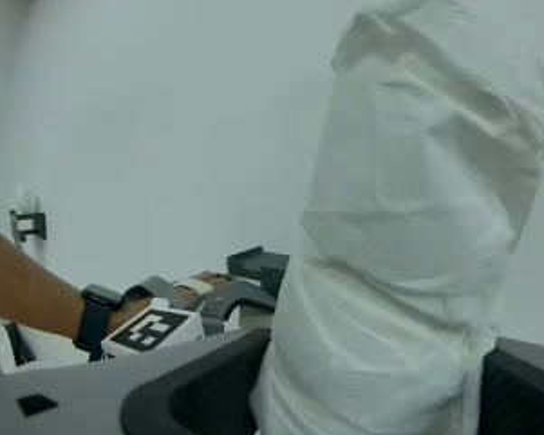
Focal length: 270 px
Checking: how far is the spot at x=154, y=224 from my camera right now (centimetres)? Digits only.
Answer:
62.2
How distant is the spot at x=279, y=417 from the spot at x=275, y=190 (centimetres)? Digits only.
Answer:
39.4
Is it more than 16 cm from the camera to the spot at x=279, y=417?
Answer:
Nope.
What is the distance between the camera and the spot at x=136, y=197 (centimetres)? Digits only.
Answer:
65.0
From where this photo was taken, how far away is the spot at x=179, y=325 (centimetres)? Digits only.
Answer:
25.6
